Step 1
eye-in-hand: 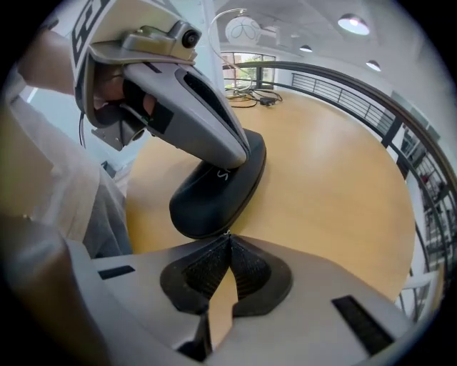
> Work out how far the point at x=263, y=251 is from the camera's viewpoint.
6.8 cm
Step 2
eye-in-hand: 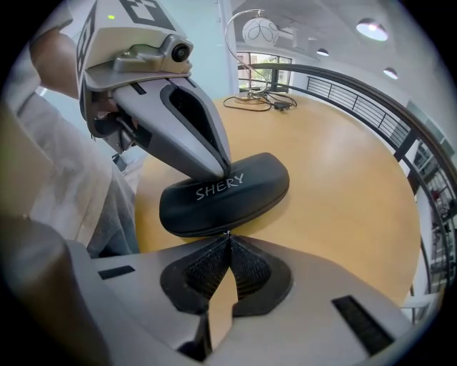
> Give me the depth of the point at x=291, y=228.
12.1 cm
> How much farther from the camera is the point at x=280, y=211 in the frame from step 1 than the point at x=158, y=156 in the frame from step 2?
5.9 cm
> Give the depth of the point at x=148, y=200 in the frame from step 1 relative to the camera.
15.3 cm
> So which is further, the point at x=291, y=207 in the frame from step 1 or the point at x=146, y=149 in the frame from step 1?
the point at x=146, y=149 in the frame from step 1
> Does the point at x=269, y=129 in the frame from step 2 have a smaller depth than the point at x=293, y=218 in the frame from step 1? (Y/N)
N
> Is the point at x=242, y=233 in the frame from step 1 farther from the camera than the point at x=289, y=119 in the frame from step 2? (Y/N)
N
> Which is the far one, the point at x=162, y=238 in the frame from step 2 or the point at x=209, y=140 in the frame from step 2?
the point at x=162, y=238 in the frame from step 2
